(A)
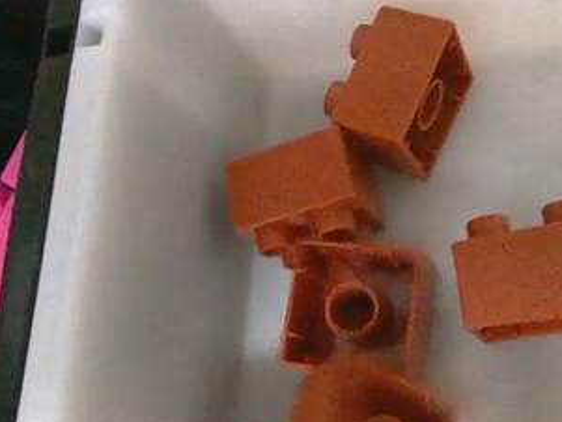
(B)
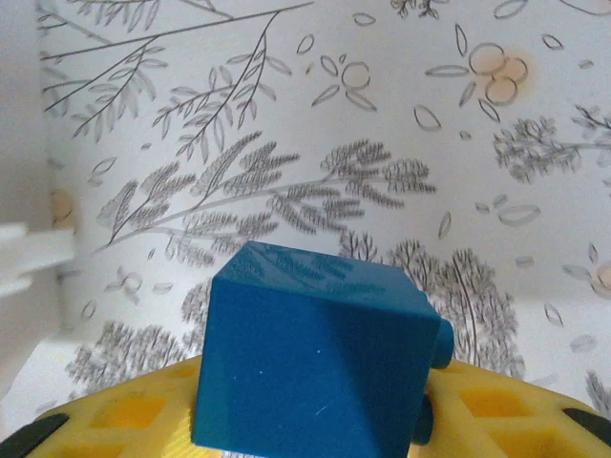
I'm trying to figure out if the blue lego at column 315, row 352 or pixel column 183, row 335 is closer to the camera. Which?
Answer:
blue lego at column 315, row 352
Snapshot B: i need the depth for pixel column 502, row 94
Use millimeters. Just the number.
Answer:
105
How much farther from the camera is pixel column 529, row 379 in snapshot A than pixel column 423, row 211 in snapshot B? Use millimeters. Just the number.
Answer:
66
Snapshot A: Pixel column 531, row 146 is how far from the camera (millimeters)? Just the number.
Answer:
192
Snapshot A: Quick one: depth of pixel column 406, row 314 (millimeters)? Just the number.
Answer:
181
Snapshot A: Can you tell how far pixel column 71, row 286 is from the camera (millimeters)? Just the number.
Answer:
141
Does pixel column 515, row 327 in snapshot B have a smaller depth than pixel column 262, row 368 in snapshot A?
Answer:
yes
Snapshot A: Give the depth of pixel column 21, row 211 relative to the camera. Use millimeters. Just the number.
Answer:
152
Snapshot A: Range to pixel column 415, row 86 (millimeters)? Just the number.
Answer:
173
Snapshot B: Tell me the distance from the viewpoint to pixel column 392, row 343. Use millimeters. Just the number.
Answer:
63
